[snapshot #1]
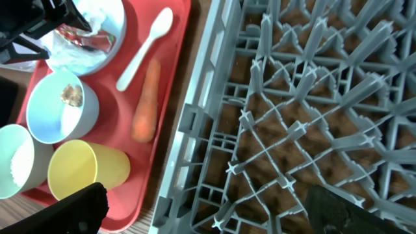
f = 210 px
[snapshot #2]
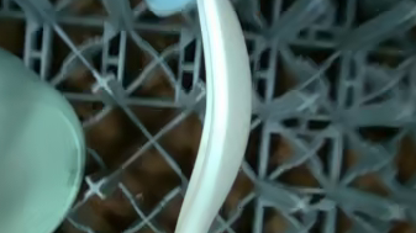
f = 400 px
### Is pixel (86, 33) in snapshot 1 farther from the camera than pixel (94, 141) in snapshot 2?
yes

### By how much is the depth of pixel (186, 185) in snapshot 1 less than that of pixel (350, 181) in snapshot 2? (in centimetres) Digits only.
4

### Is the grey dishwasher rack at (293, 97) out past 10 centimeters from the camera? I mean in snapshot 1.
yes

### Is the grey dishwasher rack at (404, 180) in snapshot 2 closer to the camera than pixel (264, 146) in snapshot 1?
no

